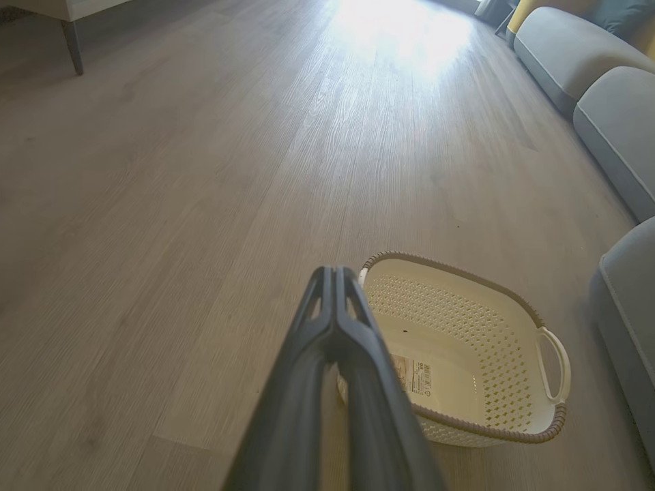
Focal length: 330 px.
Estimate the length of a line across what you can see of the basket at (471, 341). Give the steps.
True size ≈ 25.2 cm
Endpoints: (440, 263), (513, 441)
Apparent size = sqrt((513 - 440)^2 + (441 - 263)^2) = 192 px
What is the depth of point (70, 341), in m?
0.462
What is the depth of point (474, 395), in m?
0.547
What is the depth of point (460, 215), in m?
0.900
